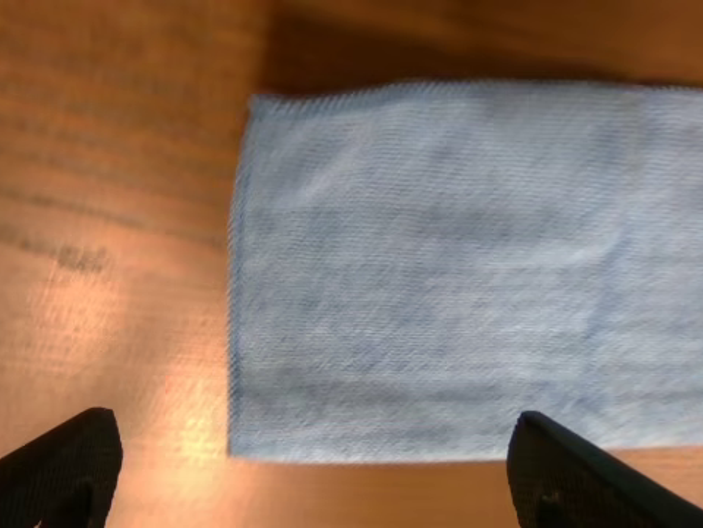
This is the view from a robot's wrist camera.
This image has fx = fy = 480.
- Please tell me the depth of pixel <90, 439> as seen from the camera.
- 3.2 inches.
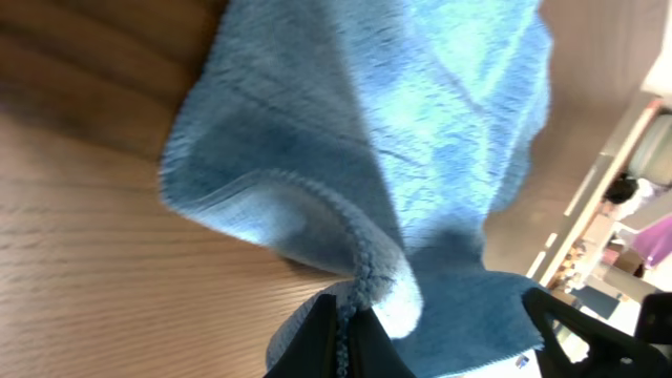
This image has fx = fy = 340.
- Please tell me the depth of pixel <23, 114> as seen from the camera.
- 3.1 inches.
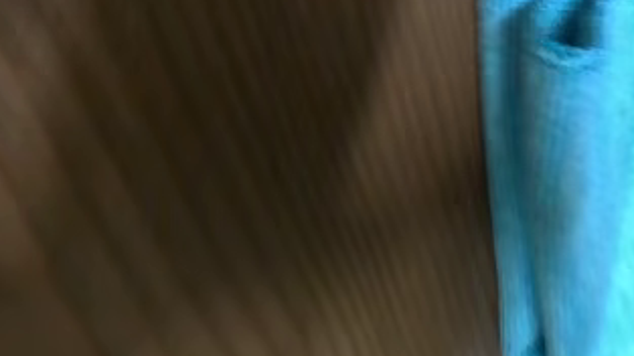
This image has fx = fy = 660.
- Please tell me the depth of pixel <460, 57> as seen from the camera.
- 6.5 inches.
